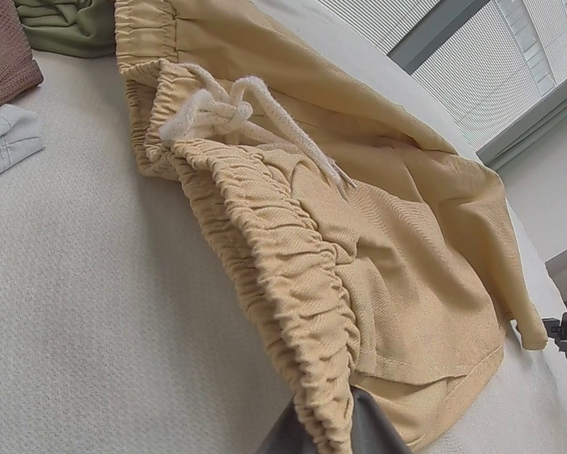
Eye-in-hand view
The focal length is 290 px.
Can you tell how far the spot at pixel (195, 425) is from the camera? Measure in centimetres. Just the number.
8.3
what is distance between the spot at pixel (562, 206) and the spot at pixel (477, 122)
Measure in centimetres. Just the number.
78.2
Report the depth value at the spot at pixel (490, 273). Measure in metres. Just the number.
0.268
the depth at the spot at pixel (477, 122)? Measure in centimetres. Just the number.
153.3
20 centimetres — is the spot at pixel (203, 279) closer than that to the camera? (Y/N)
Y
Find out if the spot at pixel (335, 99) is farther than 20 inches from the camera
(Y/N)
N
